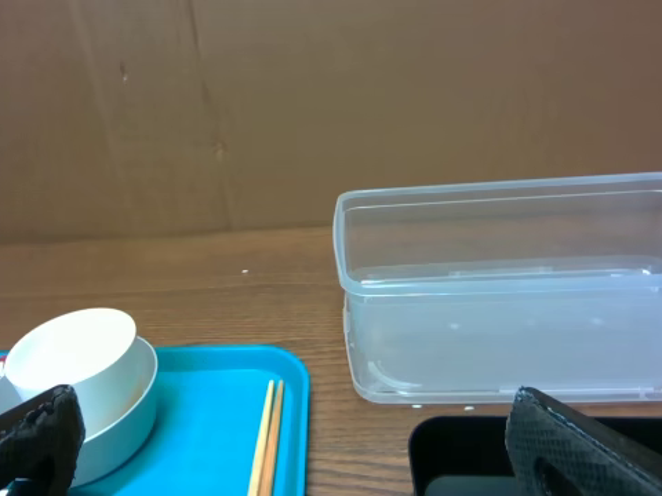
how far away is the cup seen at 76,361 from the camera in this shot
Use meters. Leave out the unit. 0.268
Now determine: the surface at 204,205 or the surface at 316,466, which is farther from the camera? surface at 204,205
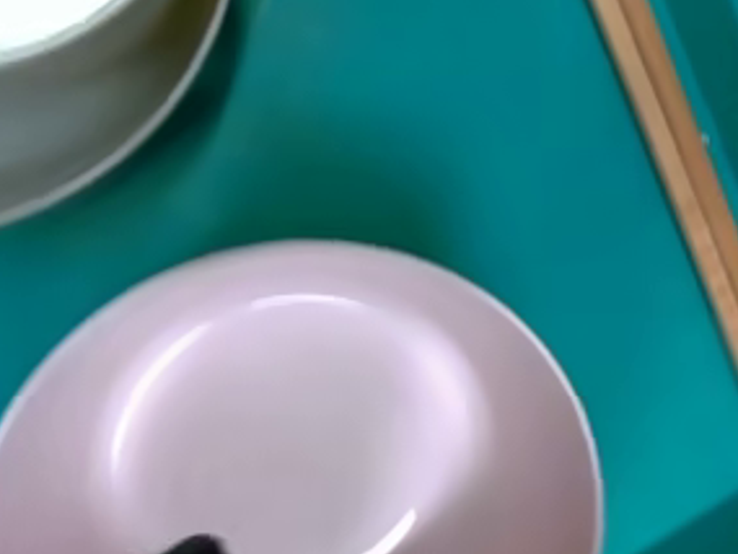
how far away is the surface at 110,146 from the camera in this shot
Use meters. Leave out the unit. 0.171
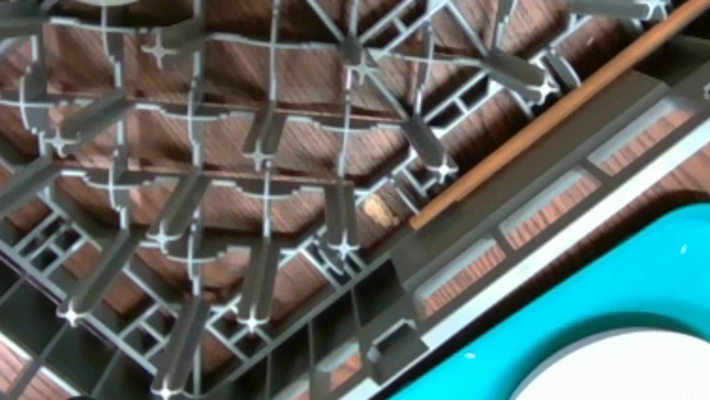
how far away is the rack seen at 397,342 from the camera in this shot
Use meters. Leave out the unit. 0.279
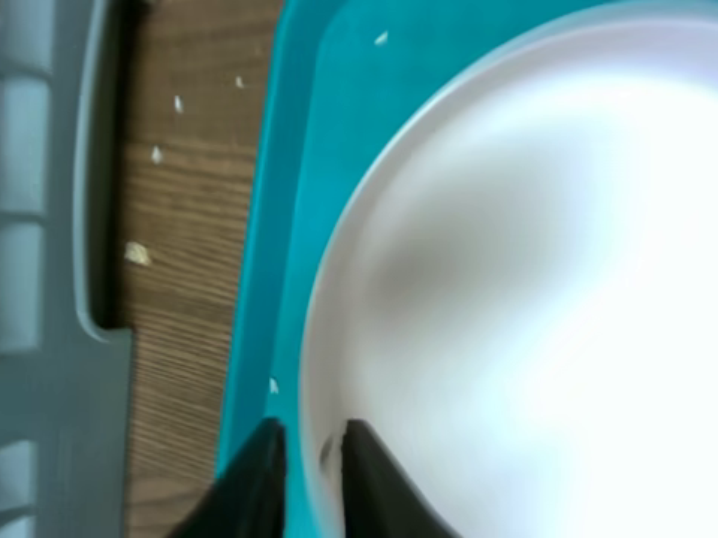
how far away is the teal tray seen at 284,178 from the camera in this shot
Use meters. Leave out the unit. 0.201
